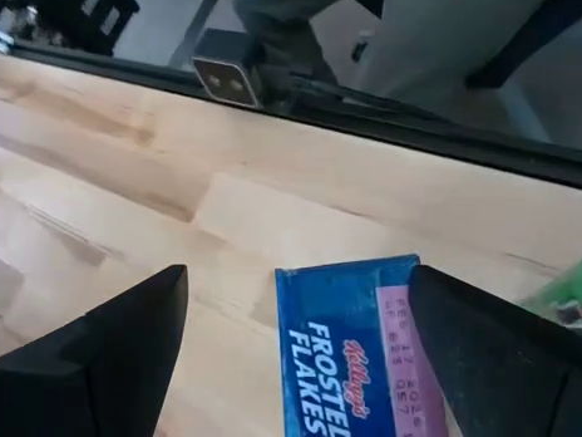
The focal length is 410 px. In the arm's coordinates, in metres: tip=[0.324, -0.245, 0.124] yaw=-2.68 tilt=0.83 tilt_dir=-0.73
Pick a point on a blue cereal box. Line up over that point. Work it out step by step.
Blue cereal box: pixel (358, 349)
Going straight down, the gripper lands at: (320, 296)
Gap right in the image ≈ 0.009 m
Gap up in the image ≈ -0.016 m
Image right, in the arm's axes = (cos(yaw), sin(yaw)) = (cos(-2.68), sin(-2.68)) = (-0.895, -0.445)
Image up, in the arm's axes = (-sin(yaw), cos(yaw)) = (0.445, -0.895)
Move = gap right × image right + gap up × image up = 0.009 × (-0.895, -0.445) + (-0.016) × (0.445, -0.895) = (-0.015, 0.010) m
Goal = tip + move = (0.324, -0.245) + (-0.015, 0.010) = (0.309, -0.235) m
Length of the move = √((-0.015)² + 0.010²) = 0.018 m
Lined up already (within 0.02 m)? 0.018 < 0.02, so yes
